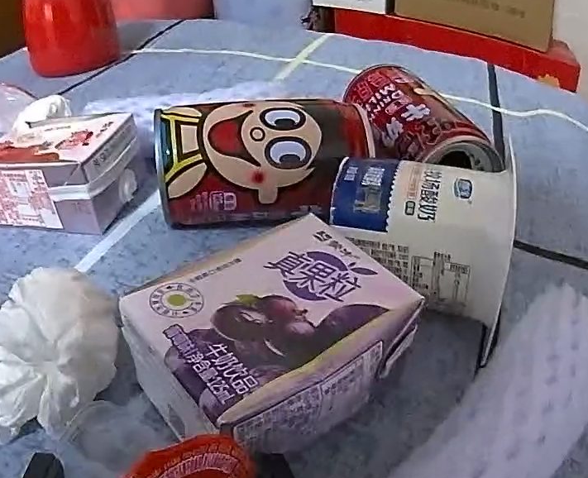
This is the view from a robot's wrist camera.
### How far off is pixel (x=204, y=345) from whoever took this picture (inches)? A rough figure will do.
5 inches

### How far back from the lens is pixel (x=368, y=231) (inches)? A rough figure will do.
6 inches

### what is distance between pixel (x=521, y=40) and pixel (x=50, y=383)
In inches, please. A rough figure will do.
31 inches

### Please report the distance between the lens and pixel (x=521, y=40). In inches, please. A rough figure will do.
27 inches

